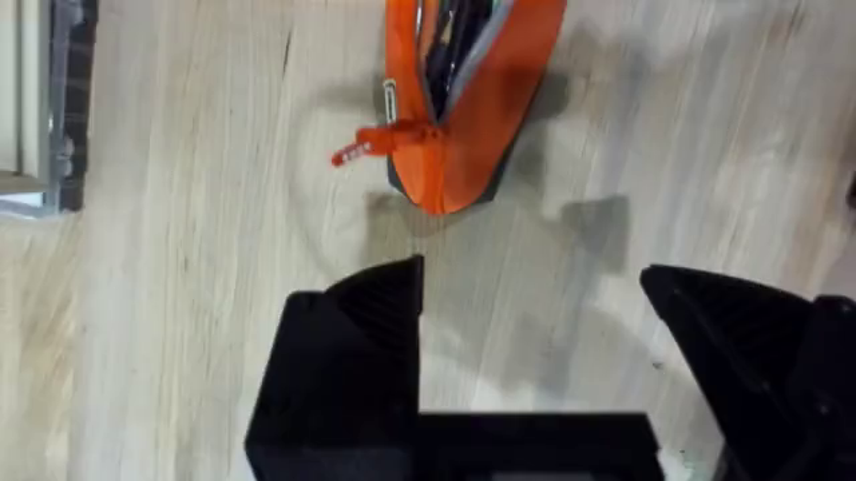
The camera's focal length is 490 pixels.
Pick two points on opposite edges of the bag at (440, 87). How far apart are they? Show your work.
Physical size ≈ 9.4 cm
Edge pixels: (386, 69), (526, 117)
Size in pixels = √((526 − 386)² + (117 − 69)²) = 148 px
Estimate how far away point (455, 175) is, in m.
0.280
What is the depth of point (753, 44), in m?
0.331
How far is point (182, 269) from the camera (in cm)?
37.4
